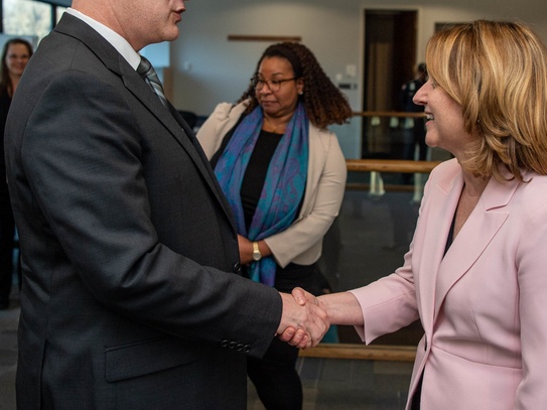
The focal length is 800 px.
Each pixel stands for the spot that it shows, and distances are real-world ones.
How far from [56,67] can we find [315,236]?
1.79 m

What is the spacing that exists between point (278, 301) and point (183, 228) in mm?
242

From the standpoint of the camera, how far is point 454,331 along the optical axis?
5.24 feet

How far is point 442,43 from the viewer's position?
5.20ft

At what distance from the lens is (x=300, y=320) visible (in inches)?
65.9

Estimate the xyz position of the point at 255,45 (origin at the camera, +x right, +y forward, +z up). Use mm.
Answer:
(-368, 16204, 3211)

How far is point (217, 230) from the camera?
64.7 inches

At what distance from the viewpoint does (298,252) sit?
307 cm

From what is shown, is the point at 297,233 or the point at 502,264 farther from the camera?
the point at 297,233

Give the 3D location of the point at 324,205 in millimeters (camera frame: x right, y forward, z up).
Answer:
(202, 3171, 0)

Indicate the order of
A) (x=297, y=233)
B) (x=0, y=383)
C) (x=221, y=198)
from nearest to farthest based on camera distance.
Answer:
(x=221, y=198) → (x=297, y=233) → (x=0, y=383)

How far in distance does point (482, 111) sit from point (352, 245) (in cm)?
303

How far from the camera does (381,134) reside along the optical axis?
36.9 ft

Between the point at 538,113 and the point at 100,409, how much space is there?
99cm

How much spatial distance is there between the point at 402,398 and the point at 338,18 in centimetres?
1288

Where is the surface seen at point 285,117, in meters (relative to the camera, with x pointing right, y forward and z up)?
(0.05, 3.18, 0.35)

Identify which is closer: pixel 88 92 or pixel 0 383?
pixel 88 92

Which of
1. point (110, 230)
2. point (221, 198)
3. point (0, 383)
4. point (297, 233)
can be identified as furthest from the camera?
point (0, 383)

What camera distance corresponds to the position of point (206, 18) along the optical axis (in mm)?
16190

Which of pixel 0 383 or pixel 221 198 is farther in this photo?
pixel 0 383

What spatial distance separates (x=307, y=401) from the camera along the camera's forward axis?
4.09 metres

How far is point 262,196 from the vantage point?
9.93ft

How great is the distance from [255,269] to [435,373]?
4.91ft
